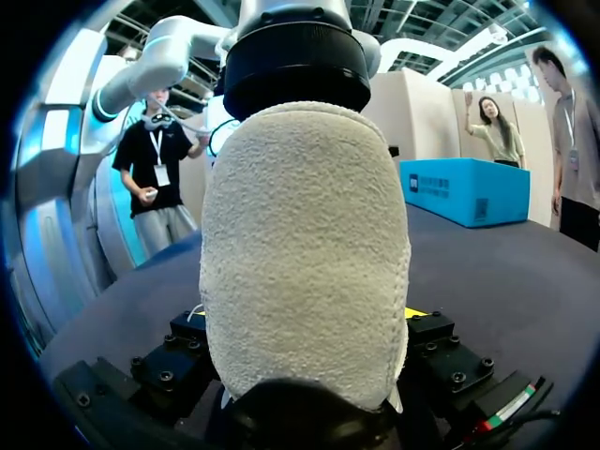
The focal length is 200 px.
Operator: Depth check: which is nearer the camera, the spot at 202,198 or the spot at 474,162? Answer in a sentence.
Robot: Of the spot at 202,198 and the spot at 474,162, the lower depth value goes to the spot at 474,162.
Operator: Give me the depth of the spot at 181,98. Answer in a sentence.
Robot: The camera sees the spot at 181,98 at a depth of 287.3 centimetres.
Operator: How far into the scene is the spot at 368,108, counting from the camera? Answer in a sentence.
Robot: In camera coordinates, the spot at 368,108 has a depth of 151.1 centimetres.
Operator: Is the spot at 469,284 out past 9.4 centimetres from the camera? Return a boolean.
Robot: true
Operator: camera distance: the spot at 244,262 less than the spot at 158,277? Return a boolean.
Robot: true
